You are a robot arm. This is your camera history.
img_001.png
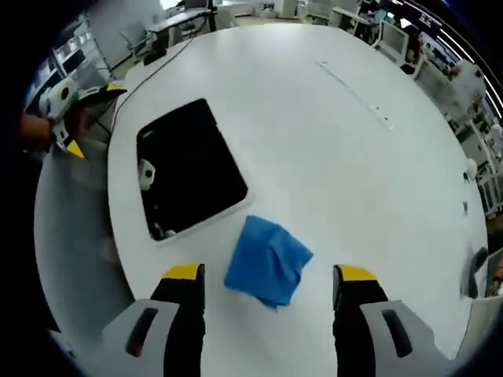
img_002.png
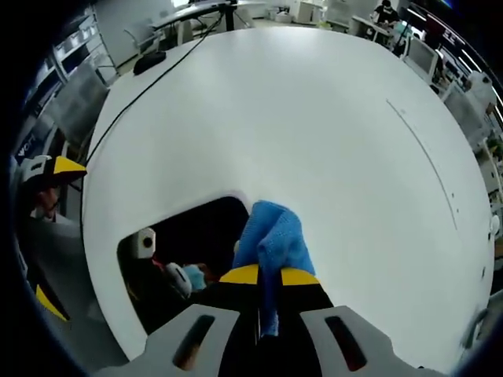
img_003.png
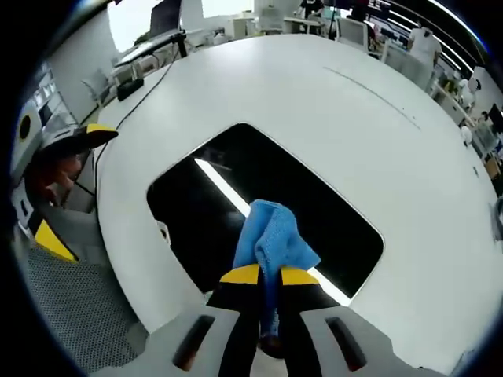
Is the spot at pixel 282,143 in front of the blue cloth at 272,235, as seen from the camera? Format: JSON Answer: {"answer": false}
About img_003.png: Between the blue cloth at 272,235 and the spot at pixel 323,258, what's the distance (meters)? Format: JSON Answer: {"answer_m": 0.063}
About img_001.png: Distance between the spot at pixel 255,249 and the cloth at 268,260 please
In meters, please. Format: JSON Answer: {"answer_m": 0.021}
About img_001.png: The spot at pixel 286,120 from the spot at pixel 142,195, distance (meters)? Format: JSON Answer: {"answer_m": 0.266}
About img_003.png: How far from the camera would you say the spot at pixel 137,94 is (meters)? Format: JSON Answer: {"answer_m": 0.305}
